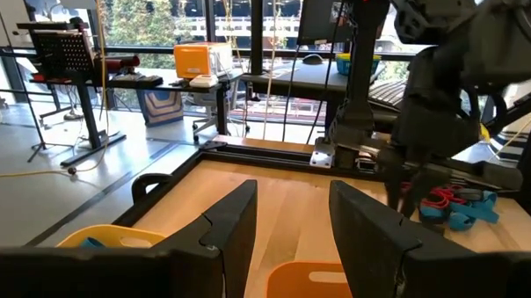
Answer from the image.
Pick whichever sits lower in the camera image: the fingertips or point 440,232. Point 440,232
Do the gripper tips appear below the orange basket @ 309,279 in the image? No
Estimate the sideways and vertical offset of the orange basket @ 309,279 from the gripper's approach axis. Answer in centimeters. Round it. 3cm right, then 20cm down
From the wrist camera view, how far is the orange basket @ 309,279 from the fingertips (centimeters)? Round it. Approximately 25cm
